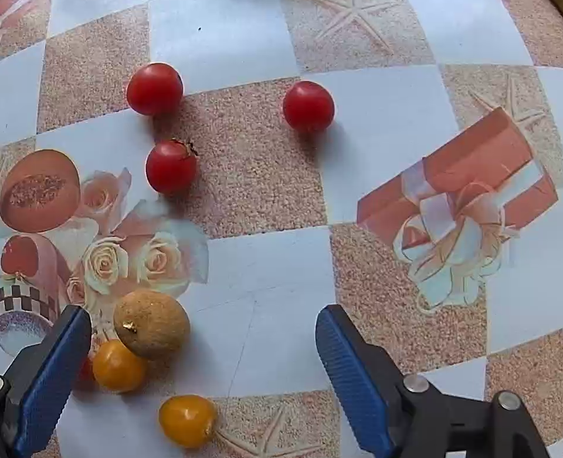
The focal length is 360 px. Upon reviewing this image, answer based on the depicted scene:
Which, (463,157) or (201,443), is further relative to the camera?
(463,157)

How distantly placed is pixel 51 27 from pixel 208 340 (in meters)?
0.192

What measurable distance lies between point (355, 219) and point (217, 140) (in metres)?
0.064

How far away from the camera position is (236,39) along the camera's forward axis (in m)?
0.148

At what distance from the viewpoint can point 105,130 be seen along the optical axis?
14.5cm

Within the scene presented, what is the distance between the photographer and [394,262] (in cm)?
13.6

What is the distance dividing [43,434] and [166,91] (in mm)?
125

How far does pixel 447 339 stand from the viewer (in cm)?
13.2

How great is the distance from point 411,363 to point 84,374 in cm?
13.9

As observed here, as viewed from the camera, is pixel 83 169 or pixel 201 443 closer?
pixel 201 443

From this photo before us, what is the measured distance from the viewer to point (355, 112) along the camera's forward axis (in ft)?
0.468

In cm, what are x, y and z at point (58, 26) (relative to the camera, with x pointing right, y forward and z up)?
(-12.2, 15.3, 11.8)

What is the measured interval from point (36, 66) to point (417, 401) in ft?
0.739

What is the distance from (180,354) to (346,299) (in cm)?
6.9

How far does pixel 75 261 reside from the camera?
139 millimetres

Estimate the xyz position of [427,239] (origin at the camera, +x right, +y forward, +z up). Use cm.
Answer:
(5.9, 13.6, -0.5)

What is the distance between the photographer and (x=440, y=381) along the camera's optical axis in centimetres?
13.0

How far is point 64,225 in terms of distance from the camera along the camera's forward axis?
141mm

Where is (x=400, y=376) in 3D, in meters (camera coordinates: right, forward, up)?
(0.032, 0.084, -0.037)

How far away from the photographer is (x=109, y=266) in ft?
0.453
